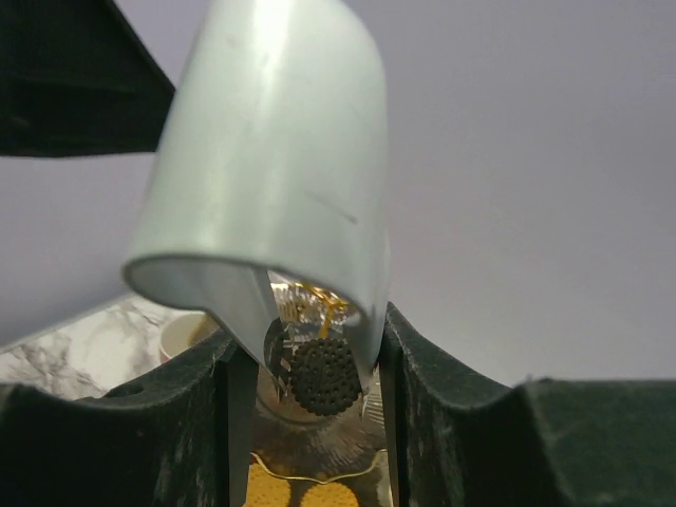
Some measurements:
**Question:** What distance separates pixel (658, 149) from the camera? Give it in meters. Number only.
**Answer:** 0.371

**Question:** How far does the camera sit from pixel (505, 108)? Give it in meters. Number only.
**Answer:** 0.442

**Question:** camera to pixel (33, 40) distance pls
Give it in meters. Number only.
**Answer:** 0.126

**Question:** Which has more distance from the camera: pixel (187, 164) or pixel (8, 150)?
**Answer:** pixel (8, 150)

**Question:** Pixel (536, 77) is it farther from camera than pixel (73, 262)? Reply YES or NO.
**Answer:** NO

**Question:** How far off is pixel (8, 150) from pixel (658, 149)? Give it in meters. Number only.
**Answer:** 0.466

